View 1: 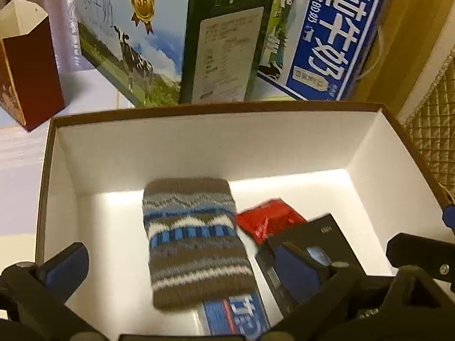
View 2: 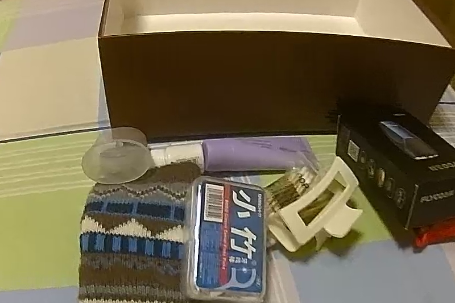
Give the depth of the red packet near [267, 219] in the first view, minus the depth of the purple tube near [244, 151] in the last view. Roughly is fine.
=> -7 cm
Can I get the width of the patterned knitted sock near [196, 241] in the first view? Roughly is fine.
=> 8 cm
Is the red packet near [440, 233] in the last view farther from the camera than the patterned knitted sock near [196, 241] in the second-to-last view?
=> Yes
